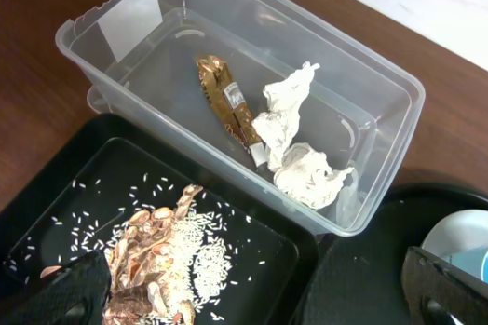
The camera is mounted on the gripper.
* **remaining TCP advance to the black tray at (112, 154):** 23.1 cm.
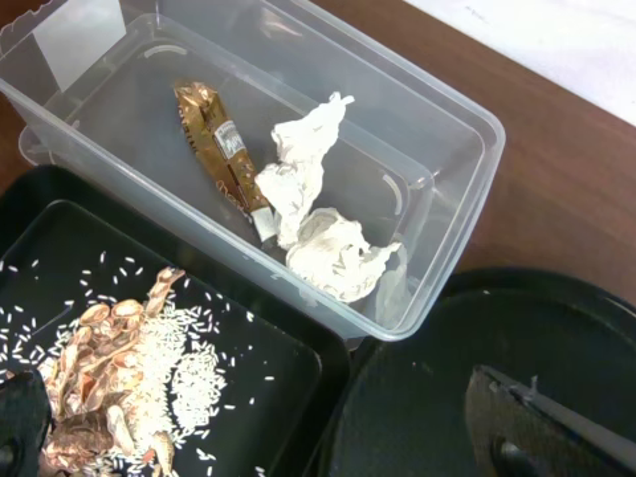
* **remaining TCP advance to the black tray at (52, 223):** 23.3 cm.
